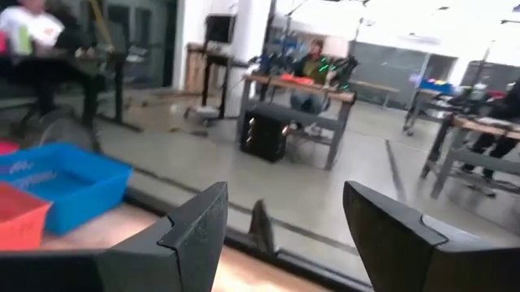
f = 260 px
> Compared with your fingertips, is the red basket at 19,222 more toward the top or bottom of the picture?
bottom
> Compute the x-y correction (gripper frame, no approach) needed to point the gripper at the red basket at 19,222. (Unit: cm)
left: 25 centimeters, down: 10 centimeters
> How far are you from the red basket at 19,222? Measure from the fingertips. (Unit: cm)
30 centimeters
